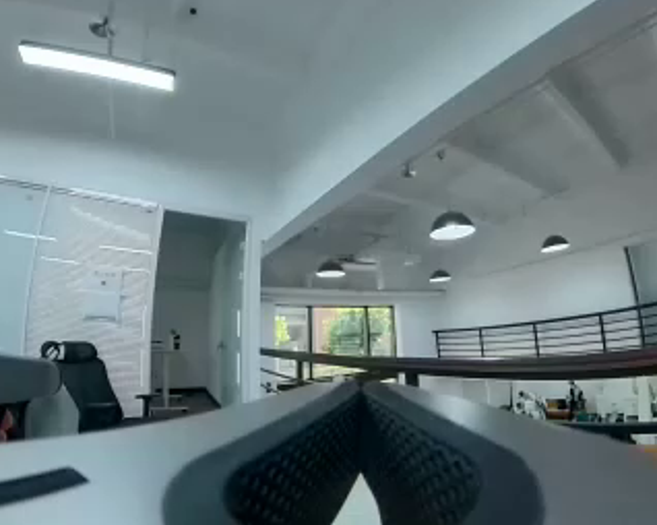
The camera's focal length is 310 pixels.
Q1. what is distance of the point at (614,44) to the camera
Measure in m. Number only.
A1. 2.099

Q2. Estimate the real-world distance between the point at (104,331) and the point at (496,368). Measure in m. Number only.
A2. 3.122

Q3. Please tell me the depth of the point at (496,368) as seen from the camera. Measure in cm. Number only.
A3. 105.8

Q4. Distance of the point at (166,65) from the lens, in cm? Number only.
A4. 271.7

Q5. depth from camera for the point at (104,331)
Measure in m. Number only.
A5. 2.607

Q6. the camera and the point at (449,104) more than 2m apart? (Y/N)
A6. N

